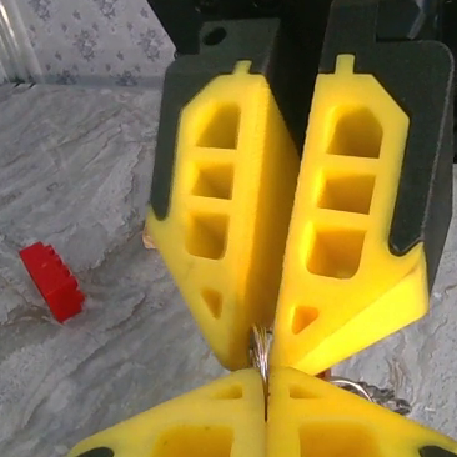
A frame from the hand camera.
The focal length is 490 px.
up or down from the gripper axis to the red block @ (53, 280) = Down.
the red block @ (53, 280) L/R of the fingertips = Left.
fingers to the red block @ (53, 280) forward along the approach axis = 232 millimeters.
